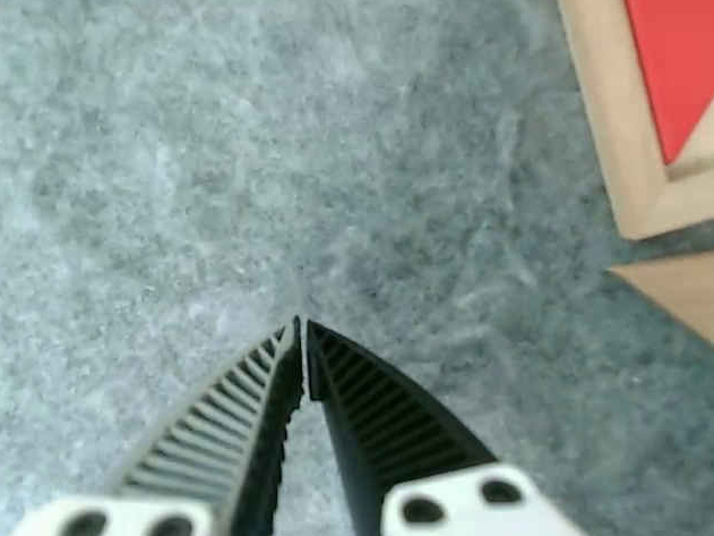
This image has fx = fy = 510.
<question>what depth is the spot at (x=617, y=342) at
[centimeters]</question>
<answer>12.7 centimeters.</answer>
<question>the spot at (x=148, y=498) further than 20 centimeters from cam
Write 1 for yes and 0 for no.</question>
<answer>0</answer>
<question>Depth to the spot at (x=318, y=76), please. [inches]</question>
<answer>4.7 inches.</answer>
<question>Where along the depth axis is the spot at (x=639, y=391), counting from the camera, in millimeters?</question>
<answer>130 millimeters.</answer>
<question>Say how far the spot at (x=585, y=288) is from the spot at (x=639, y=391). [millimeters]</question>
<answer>31 millimeters.</answer>
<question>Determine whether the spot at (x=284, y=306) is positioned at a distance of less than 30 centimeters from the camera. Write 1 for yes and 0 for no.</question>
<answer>1</answer>
